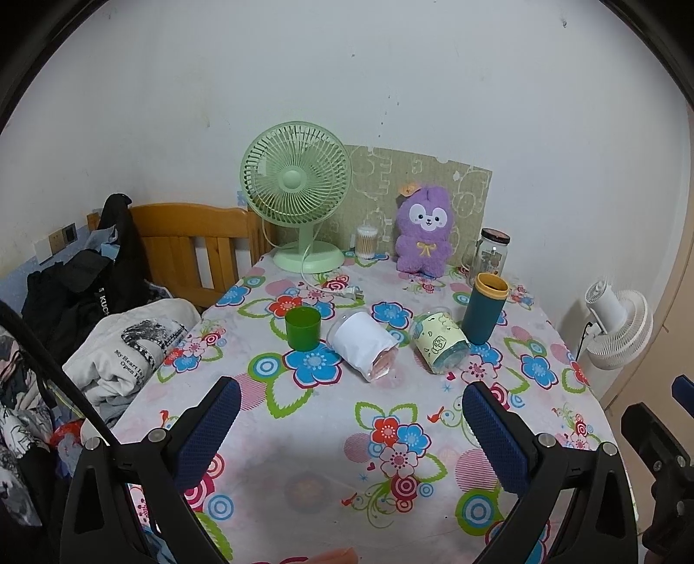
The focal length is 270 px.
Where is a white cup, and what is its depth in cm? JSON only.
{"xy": [365, 345], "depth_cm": 31.6}
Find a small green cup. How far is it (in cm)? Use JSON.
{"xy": [302, 328], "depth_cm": 35.2}
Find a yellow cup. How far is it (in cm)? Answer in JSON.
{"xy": [439, 345], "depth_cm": 32.9}
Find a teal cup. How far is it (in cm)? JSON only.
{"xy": [485, 313], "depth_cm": 37.8}
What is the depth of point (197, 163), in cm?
62.5
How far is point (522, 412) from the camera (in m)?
0.29
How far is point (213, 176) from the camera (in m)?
0.65
